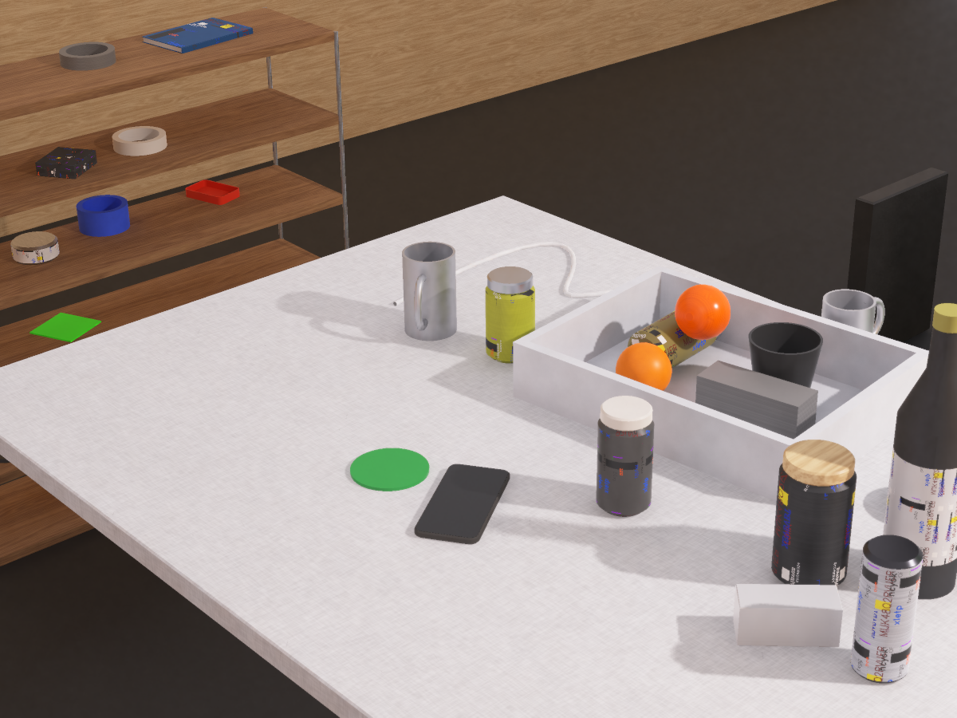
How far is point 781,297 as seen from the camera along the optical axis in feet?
13.62

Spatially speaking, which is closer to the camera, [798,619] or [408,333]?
[798,619]

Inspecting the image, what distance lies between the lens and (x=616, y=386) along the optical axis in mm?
1933

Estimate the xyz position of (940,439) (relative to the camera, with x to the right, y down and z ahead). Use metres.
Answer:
(0.438, 0.076, 1.582)

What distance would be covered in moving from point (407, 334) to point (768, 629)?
30.74 inches

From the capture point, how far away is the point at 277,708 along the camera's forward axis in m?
2.75

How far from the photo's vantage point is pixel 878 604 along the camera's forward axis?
1.51 m

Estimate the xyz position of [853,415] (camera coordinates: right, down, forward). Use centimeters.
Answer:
(42.0, 6.3, 186.9)

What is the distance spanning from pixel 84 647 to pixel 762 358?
1.47 metres

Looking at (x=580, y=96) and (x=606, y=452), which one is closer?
(x=606, y=452)

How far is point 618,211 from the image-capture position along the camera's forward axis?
15.336 ft

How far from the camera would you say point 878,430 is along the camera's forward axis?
1.93 metres

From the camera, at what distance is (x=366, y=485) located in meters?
1.87

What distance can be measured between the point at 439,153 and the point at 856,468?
3.36m

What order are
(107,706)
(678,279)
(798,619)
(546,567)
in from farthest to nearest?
(107,706) → (678,279) → (546,567) → (798,619)

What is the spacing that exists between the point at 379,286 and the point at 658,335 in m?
0.47

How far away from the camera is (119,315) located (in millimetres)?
3275

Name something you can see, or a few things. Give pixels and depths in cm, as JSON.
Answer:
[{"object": "block", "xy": [758, 398], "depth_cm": 193.6}]
